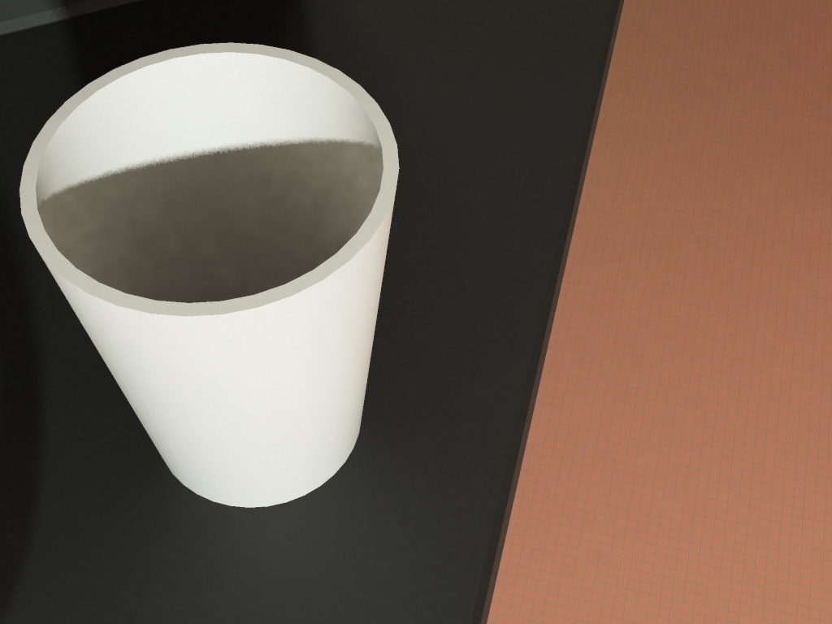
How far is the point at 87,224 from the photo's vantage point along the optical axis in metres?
0.26

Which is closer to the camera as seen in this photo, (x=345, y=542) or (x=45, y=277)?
(x=345, y=542)

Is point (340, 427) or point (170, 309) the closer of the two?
point (170, 309)

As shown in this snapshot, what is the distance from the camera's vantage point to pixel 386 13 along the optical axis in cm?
40.4

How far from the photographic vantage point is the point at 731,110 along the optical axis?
133.1 cm

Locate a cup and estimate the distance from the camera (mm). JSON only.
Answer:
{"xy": [220, 223], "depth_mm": 293}

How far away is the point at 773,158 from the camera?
128.7 centimetres

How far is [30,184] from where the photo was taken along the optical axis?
9.38 inches

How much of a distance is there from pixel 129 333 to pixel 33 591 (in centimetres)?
8.6

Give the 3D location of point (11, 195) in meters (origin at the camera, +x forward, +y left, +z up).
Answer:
(0.357, 0.115, 0.033)

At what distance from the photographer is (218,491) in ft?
0.95

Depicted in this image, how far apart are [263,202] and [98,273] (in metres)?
0.04

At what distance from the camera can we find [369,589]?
28.2 cm

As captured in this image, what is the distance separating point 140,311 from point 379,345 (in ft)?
0.36

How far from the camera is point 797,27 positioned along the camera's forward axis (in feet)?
4.63

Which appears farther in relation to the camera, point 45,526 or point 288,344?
point 45,526

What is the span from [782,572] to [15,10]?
80.3cm

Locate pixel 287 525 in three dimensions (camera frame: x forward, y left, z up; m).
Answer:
(0.292, 0.030, -0.050)
